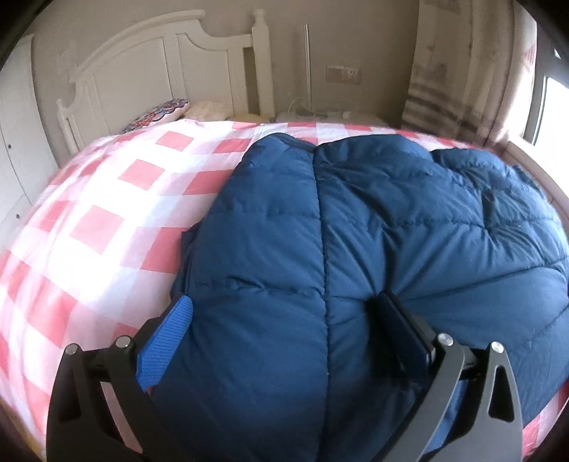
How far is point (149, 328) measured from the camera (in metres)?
0.072

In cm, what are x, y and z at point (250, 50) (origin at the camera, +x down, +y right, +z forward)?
(-82.5, -14.9, 72.5)

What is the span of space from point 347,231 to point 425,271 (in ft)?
0.173

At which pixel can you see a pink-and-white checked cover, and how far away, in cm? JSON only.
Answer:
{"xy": [107, 199], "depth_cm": 20.9}

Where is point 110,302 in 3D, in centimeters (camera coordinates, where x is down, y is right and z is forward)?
(6.3, -15.8, 14.7)

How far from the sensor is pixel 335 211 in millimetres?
136

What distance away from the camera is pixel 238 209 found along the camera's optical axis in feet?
0.446

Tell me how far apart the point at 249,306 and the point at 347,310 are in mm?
48

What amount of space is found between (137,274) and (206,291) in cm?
11.2

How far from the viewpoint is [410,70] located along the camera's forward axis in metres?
0.734

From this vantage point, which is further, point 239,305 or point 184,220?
point 184,220

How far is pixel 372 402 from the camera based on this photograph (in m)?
0.070

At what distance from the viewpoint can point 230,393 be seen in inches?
2.99

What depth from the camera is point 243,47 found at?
0.708 m

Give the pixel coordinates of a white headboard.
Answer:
[160,60]

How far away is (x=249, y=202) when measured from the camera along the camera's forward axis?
140mm

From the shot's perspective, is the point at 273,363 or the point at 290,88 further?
the point at 290,88

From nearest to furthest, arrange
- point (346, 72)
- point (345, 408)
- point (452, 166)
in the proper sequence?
point (345, 408)
point (452, 166)
point (346, 72)

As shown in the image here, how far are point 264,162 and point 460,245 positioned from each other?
158 mm
